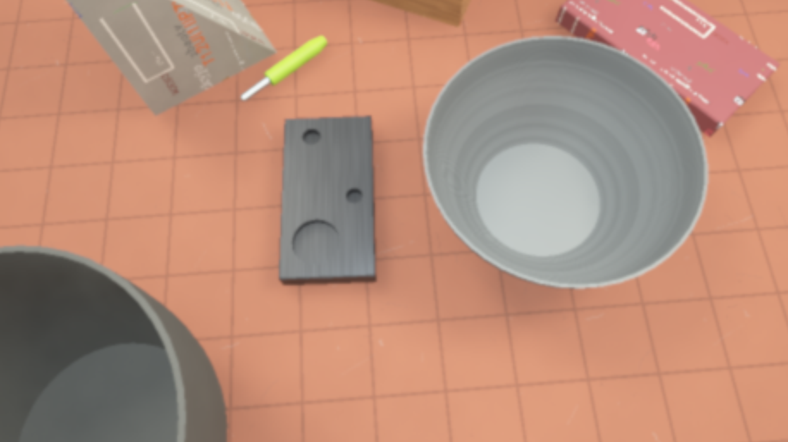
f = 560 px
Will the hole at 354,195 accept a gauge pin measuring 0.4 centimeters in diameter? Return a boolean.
True
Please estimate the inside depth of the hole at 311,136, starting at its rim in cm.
0.5 centimeters.
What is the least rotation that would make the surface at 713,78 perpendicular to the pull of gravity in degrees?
0 degrees.
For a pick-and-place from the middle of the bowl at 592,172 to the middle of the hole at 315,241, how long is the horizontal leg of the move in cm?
10.9 centimeters.
